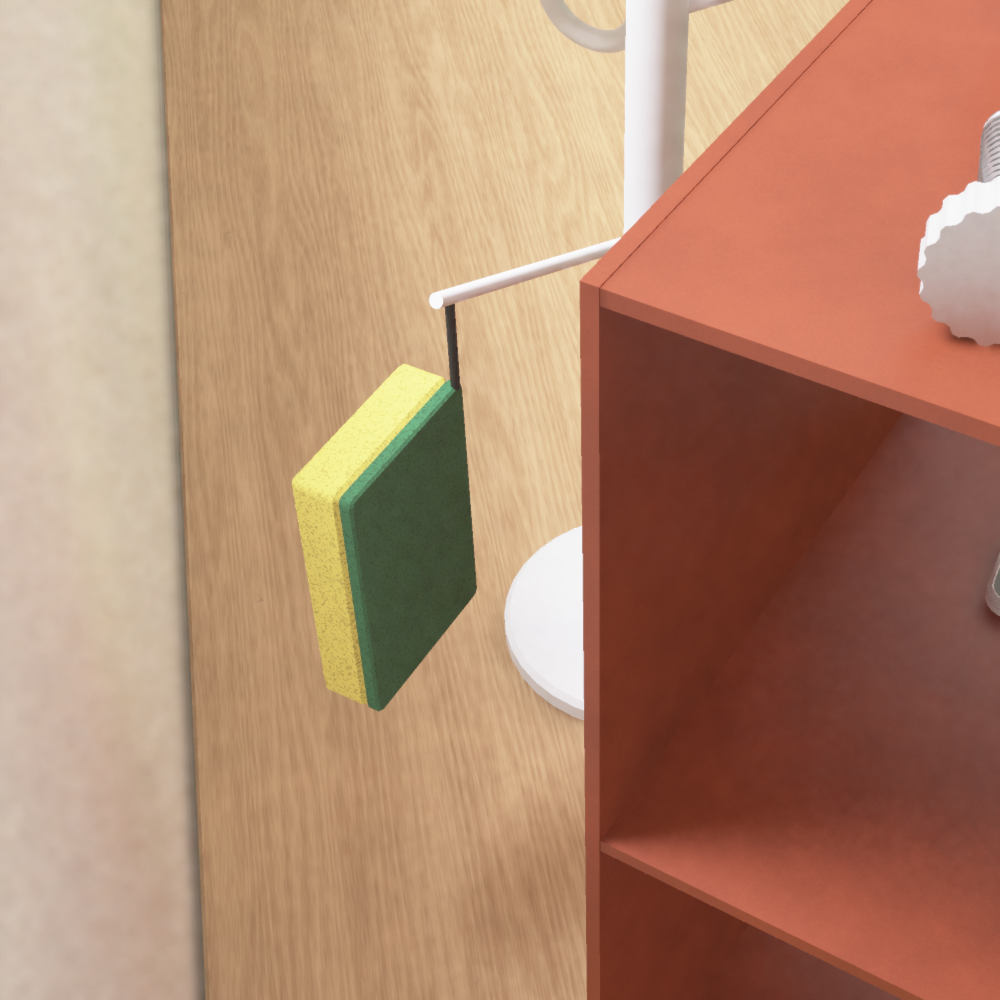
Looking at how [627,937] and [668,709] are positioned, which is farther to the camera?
[627,937]

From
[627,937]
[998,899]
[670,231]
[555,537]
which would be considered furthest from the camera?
[555,537]

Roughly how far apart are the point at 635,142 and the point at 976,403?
1.208 feet

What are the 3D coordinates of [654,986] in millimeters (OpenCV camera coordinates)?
(60, 190, 713)

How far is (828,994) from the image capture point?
2.599ft

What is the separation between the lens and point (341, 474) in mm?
639

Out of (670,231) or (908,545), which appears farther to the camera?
(908,545)

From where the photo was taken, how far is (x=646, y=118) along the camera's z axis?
73.1 cm

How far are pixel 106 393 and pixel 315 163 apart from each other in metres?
0.54

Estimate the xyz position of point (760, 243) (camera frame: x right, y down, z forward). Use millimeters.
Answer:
(63, -62, 444)

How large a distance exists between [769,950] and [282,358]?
50.0cm

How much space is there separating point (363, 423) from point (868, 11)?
9.22 inches

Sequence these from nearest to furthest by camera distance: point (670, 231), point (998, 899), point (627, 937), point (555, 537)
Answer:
point (670, 231), point (998, 899), point (627, 937), point (555, 537)

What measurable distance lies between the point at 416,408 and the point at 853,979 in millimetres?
333

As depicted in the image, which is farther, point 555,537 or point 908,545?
point 555,537

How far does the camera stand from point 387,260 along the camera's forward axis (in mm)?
1199

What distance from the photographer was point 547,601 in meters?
0.95

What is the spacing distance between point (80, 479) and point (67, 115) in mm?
195

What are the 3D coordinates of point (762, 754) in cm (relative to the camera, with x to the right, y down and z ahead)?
(8.8, 8.5, 61.0)

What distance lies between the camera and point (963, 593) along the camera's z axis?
2.160ft

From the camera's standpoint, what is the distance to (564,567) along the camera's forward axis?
97.2 centimetres

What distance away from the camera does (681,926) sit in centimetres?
71.6

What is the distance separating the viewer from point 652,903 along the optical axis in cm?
66.8
